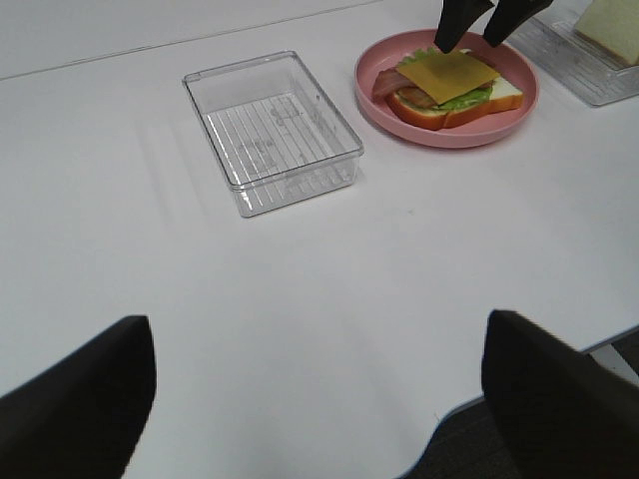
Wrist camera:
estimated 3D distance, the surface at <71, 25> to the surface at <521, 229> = 65.8 cm.
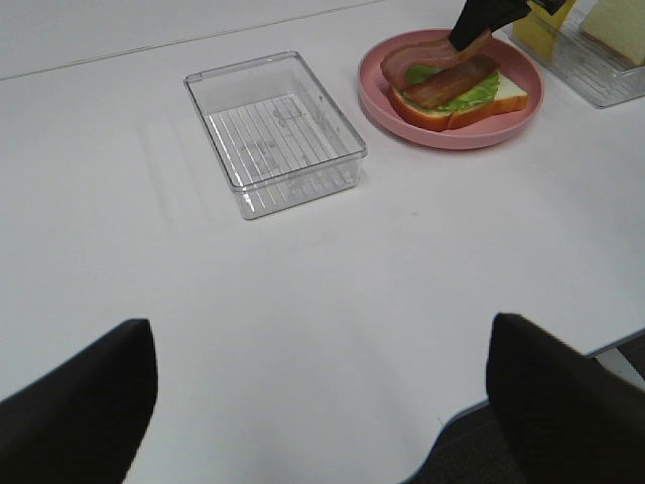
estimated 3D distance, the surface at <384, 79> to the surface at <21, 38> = 49.8 cm.
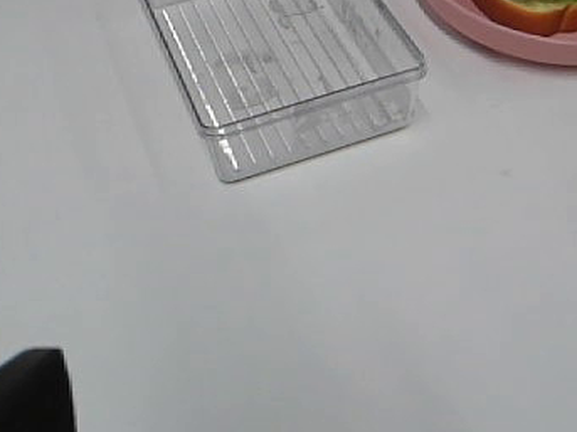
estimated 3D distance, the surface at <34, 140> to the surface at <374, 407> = 26.2 cm.
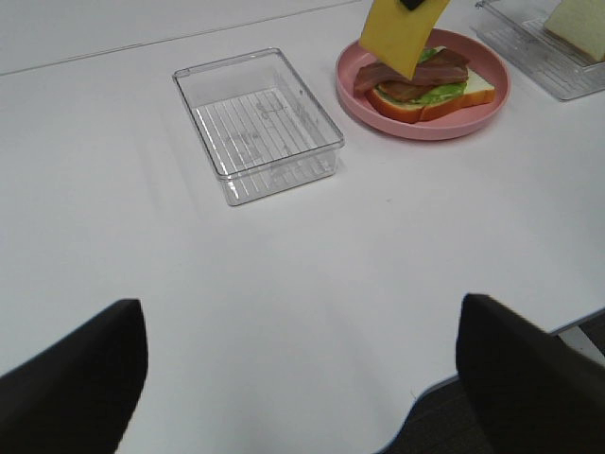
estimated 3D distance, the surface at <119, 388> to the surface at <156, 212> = 38.2 cm.
